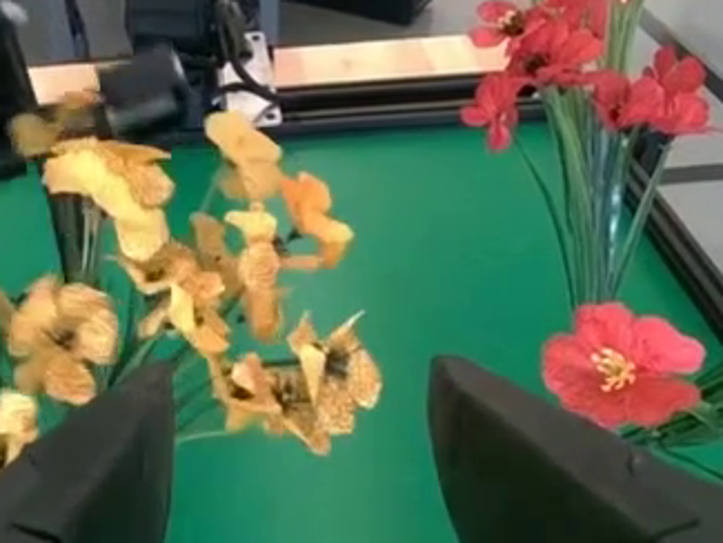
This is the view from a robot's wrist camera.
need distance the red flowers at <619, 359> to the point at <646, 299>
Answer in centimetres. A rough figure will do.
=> My estimate is 41 centimetres.
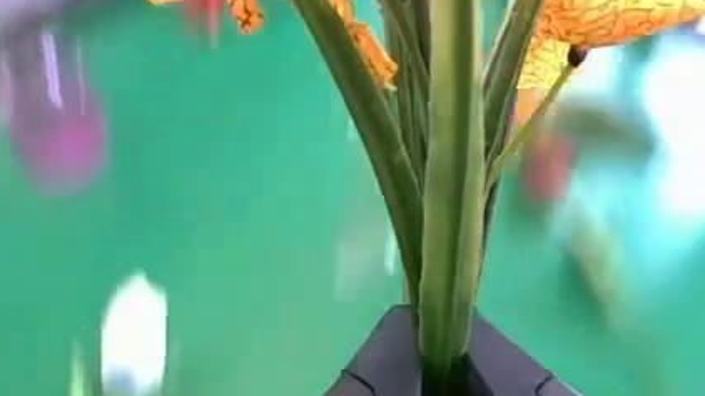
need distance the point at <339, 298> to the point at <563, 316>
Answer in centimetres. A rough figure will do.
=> My estimate is 17 centimetres.
